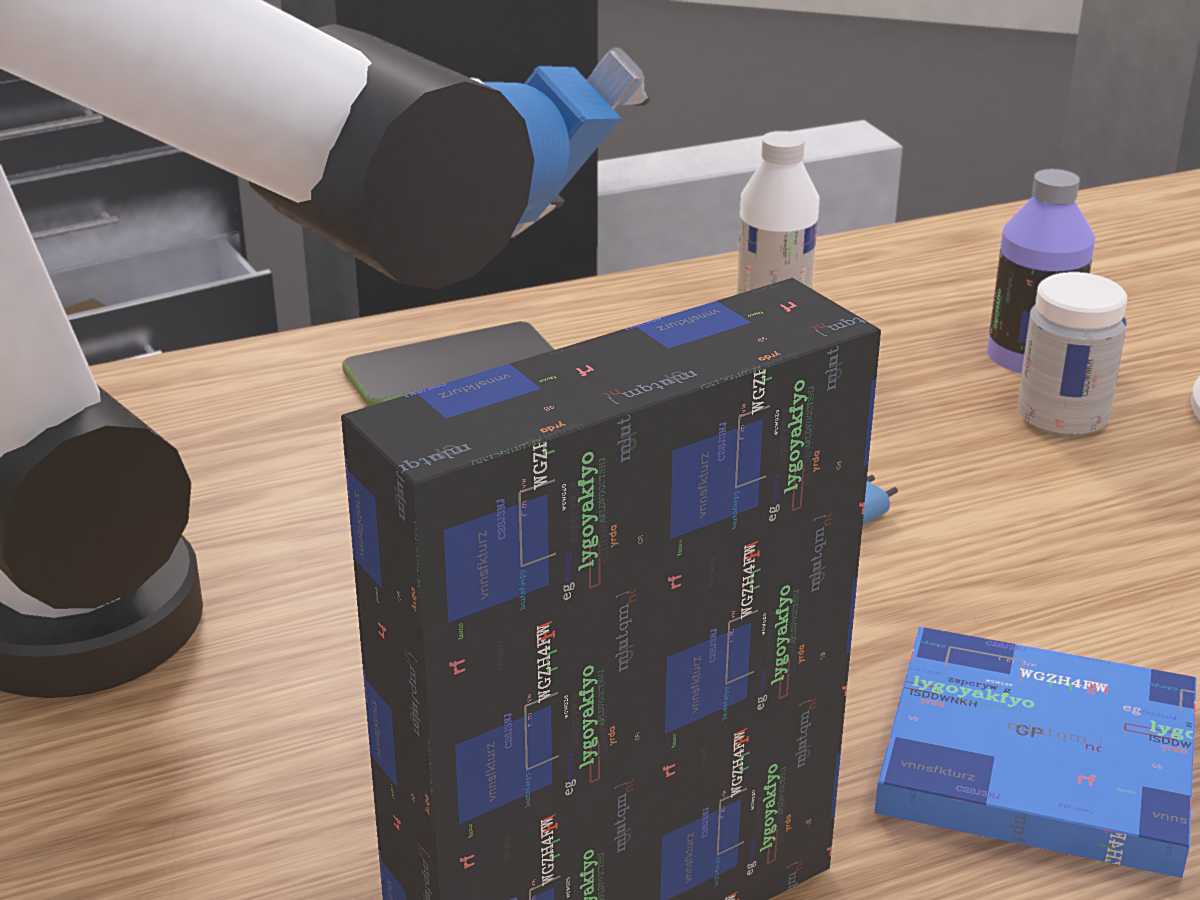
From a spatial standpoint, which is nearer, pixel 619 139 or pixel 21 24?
pixel 21 24

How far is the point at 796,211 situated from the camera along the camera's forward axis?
1.24 m

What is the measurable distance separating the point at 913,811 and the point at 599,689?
244 millimetres

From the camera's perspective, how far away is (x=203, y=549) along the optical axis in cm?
106.2

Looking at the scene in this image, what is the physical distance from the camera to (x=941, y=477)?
1.13m

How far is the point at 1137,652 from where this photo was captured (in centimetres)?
97.8

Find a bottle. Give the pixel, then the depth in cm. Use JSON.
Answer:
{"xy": [1036, 258], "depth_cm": 120.4}

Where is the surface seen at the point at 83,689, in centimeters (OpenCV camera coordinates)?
(-27.4, 12.7, 93.9)

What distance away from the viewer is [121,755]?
90.4cm

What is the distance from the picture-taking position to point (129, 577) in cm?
93.7

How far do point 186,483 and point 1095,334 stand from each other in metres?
0.58

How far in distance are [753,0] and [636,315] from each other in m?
3.29

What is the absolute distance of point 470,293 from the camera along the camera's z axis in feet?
7.73

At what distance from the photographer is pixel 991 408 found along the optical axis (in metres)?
1.21

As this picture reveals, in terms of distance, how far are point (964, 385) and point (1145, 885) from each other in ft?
1.57

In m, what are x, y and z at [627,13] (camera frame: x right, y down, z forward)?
(0.068, -1.085, 4.394)

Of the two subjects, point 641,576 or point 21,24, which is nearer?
point 641,576
